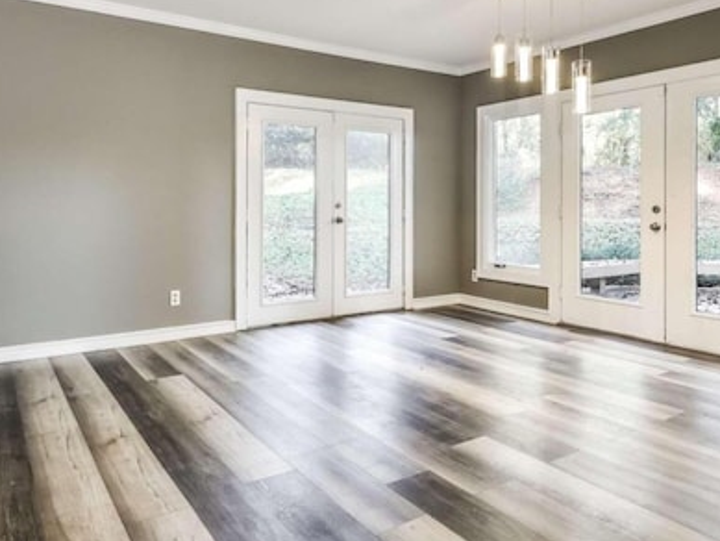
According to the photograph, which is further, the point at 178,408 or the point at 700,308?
the point at 700,308

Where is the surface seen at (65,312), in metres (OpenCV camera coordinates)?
(-2.21, 0.30, 4.16)

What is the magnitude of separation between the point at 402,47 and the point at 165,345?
3548 mm

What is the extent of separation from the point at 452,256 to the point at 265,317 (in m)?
2.43

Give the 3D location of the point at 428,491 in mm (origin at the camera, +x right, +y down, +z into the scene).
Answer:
(263, 856, 2259)

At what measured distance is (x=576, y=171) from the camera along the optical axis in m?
5.18

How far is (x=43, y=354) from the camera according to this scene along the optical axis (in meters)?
4.08

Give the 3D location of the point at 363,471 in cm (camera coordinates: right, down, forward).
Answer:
(1, 84, 242)

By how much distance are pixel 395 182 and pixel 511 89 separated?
1.53 m

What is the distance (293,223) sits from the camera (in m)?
5.24

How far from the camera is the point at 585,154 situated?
5.13 metres

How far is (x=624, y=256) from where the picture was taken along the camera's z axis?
4919mm

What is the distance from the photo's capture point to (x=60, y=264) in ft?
13.5

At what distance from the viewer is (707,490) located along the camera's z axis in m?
2.30

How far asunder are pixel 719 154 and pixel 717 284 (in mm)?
976

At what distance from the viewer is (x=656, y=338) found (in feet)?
15.5

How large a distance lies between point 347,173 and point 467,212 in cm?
161

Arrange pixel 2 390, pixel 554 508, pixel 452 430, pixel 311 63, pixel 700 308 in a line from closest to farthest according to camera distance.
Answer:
pixel 554 508 < pixel 452 430 < pixel 2 390 < pixel 700 308 < pixel 311 63

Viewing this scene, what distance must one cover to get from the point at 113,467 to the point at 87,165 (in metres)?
2.59

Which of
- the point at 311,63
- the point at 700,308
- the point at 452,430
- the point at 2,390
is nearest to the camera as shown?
the point at 452,430

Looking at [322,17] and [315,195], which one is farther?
[315,195]

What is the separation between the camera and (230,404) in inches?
125

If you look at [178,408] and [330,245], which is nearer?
[178,408]
